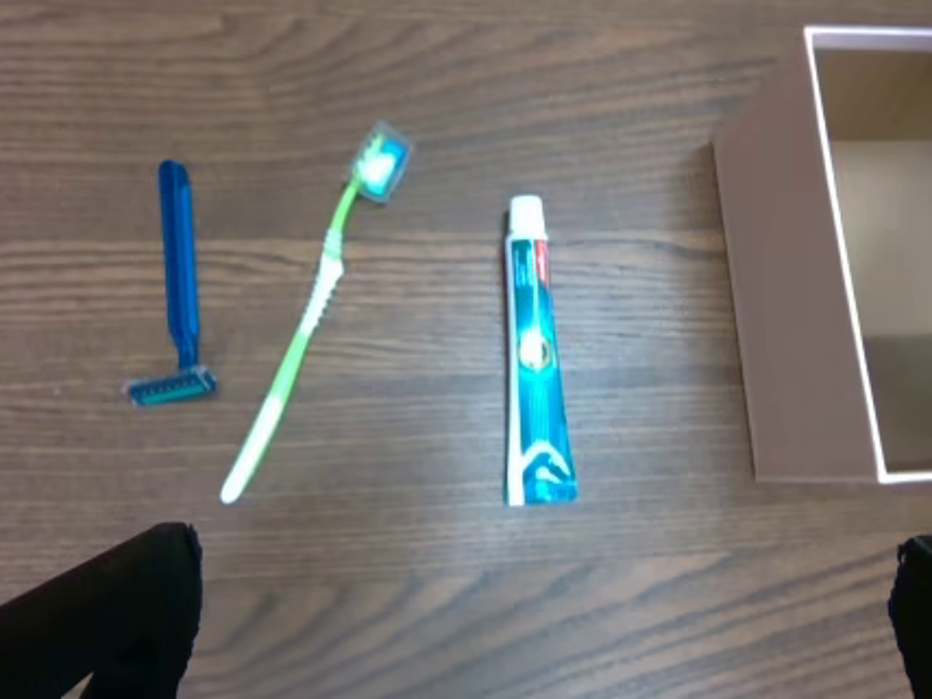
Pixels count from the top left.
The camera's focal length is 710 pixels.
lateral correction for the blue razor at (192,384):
Left
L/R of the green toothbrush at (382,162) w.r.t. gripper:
Left
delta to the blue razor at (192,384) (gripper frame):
Left: 15.7 cm, down: 9.3 cm, forward: 19.2 cm
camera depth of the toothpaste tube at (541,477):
32.2 cm
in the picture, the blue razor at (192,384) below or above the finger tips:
Above
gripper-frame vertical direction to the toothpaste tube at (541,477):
Down
